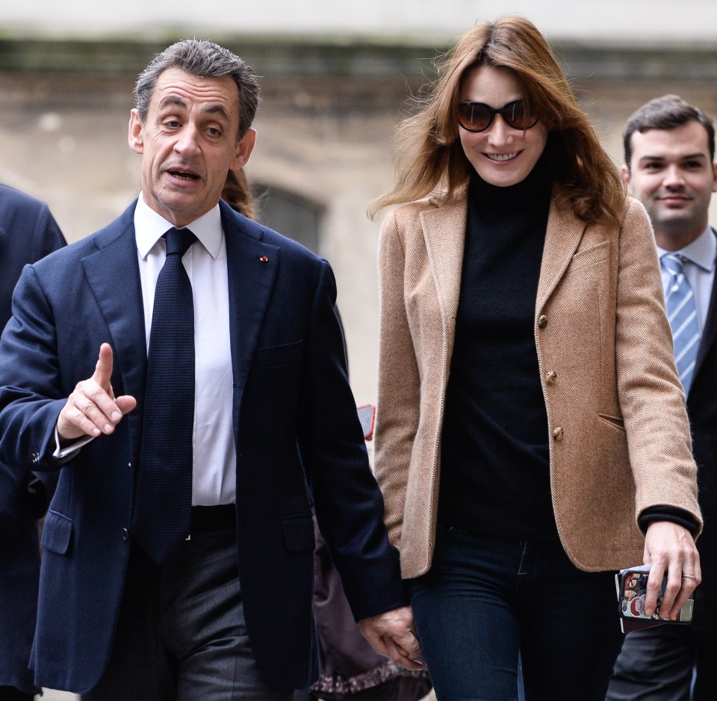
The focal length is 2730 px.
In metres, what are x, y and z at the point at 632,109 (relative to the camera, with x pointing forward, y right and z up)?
(25.11, 2.52, 2.22)

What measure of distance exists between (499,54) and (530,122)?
0.21 m

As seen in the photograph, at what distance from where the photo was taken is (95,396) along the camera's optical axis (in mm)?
6086

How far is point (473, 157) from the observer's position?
7605mm

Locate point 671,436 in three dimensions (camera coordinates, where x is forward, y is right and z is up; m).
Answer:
(7.05, 0.81, -0.22)

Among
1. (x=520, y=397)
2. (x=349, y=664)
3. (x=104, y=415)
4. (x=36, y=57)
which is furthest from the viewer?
(x=36, y=57)

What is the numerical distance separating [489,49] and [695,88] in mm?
17883

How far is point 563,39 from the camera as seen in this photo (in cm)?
2530

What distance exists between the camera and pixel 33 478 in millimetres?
8227

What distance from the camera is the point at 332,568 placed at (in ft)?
28.7

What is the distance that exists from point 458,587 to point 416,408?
70 cm

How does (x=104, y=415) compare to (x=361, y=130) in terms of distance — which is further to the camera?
(x=361, y=130)

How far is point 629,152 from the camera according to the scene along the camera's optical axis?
35.5 feet

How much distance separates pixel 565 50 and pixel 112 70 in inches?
163

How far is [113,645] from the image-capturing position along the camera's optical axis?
22.0ft

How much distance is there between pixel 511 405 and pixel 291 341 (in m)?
0.60

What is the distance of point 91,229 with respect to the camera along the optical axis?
24953mm

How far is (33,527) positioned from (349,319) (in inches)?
662

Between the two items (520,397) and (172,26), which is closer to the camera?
(520,397)

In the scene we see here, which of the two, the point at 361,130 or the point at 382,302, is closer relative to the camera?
the point at 382,302

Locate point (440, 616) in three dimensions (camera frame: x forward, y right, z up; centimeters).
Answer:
(718, 22, -70)

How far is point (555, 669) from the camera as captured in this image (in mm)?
7297

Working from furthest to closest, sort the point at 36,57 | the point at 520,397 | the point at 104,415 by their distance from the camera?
1. the point at 36,57
2. the point at 520,397
3. the point at 104,415
